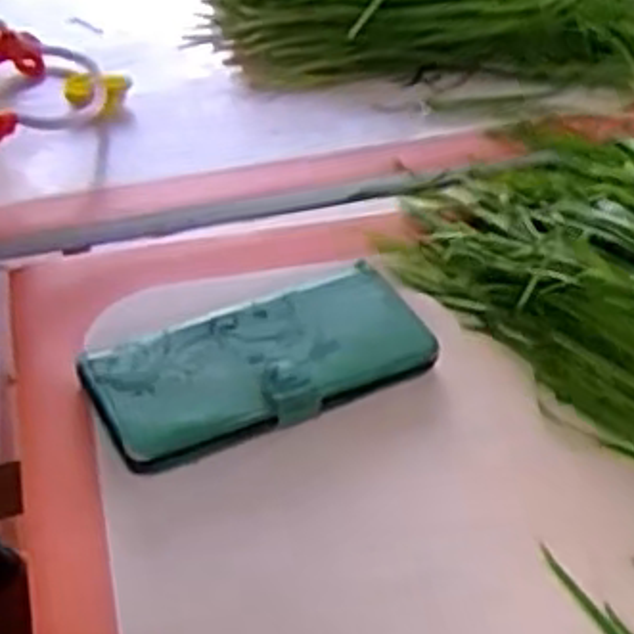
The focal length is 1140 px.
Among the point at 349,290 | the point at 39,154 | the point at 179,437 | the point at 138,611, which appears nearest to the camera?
the point at 138,611

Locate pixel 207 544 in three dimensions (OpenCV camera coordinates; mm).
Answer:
(-47, 99, 489)

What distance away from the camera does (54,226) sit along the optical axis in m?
0.639

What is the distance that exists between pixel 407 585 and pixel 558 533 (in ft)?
0.235

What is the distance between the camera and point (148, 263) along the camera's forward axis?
2.055ft

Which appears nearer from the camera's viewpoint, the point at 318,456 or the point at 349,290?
the point at 318,456

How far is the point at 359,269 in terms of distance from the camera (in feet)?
1.951

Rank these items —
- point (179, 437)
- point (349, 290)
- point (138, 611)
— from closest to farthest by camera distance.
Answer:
1. point (138, 611)
2. point (179, 437)
3. point (349, 290)

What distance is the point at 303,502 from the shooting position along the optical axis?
504 millimetres

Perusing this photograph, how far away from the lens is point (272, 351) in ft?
1.803

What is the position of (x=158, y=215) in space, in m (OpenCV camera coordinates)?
(-0.091, -0.058, 0.653)

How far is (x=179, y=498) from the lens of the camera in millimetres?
505

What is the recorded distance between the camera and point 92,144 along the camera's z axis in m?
0.683

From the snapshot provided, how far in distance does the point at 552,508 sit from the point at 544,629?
62 mm

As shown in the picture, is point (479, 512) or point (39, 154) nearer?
point (479, 512)

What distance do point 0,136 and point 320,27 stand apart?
236 mm

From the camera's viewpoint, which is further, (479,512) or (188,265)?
(188,265)

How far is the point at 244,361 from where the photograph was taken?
545 millimetres

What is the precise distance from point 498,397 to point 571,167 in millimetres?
181

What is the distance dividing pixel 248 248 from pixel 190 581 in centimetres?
21.9

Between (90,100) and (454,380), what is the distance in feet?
0.954

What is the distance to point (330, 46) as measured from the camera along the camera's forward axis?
0.762 meters

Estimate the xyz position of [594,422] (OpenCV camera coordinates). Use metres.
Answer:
(0.130, 0.050, 0.541)
